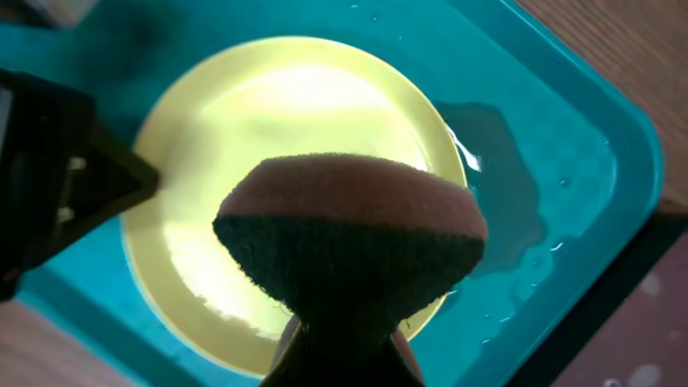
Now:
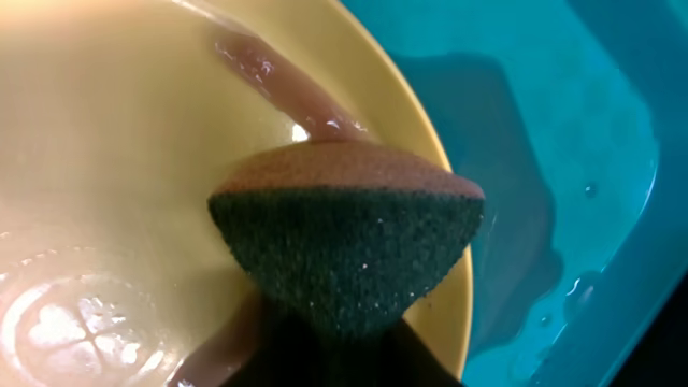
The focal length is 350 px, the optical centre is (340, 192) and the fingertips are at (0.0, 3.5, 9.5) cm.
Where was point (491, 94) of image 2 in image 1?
[494, 123]
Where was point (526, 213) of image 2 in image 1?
[519, 191]
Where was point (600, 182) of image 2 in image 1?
[571, 177]
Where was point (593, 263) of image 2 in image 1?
[570, 230]
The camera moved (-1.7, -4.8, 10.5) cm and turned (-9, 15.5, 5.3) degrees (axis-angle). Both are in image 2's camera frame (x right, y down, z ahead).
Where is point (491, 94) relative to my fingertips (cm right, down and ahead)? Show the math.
In image 1: (494, 123)
Lens distortion: small
With the camera's turn undone = (494, 123) rotated by (9, -15.5, -5.3) degrees = (386, 61)
Disparity in x = 386 − 491 = -105 px
Pixels from centre = 386 − 340 = 46 px
Depth = (focal length × move right − pixels from centre × move ahead) ÷ disparity = (350 × (-1.7) − 46 × 10.5) ÷ (-105) = (-595 − 483) ÷ (-105) = -1078 ÷ (-105) = 10.3 cm
Right of the camera = (x − centre x) × depth ÷ focal length = (491 − 340) × 10.3 ÷ 350 = 4.4 cm
Down from the camera = (y − centre y) × depth ÷ focal length = (94 − 192) × 10.3 ÷ 350 = -2.9 cm
From the fingertips = (right, down, depth) − fingertips = (4.4, -2.9, 10.3) − (0.0, 3.5, 9.5) = (4.4, -6.4, 0.8) cm
Between the fingers? no
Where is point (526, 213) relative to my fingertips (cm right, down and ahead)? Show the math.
In image 1: (519, 191)
Lens distortion: small
With the camera's turn undone = (519, 191) rotated by (9, -15.5, -5.3) degrees = (410, 127)
Disparity in x = 410 − 526 = -116 px
Pixels from centre = 410 − 340 = 70 px
Depth = (focal length × move right − pixels from centre × move ahead) ÷ disparity = (350 × (-1.7) − 70 × 10.5) ÷ (-116) = (-595 − 735) ÷ (-116) = -1330 ÷ (-116) = 11.5 cm
Right of the camera = (x − centre x) × depth ÷ focal length = (526 − 340) × 11.5 ÷ 350 = 6.1 cm
Down from the camera = (y − centre y) × depth ÷ focal length = (213 − 192) × 11.5 ÷ 350 = 0.7 cm
From the fingertips = (right, down, depth) − fingertips = (6.1, 0.7, 11.5) − (0.0, 3.5, 9.5) = (6.1, -2.8, 2.0) cm
Between the fingers? no
